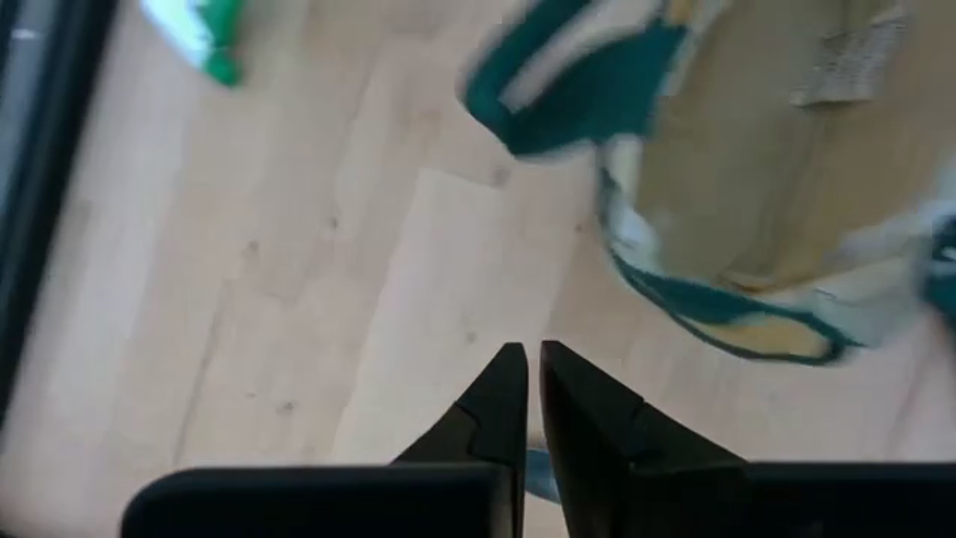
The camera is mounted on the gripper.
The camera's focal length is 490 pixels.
By how much should the gripper move forward to bring its tips level with the bag at 762,111? Measure in inches. About 6.5 inches, forward only.
To get my fingers lined up with the bag at 762,111, which way and how far do I move sideways? Measure in inches. Maybe 5.3 inches to the right.
From the gripper's perspective, how far above or below its aim is the bag at 762,111? Measure in inches. You need 2.0 inches up.
